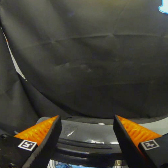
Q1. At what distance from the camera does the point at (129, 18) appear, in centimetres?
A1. 41.6 centimetres

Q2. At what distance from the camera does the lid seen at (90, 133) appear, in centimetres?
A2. 32.5 centimetres

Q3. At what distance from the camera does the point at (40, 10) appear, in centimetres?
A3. 39.0 centimetres

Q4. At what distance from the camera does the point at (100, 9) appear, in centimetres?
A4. 40.7 centimetres

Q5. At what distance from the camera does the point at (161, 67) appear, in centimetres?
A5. 56.2 centimetres

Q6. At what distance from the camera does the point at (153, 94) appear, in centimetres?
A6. 73.3 centimetres

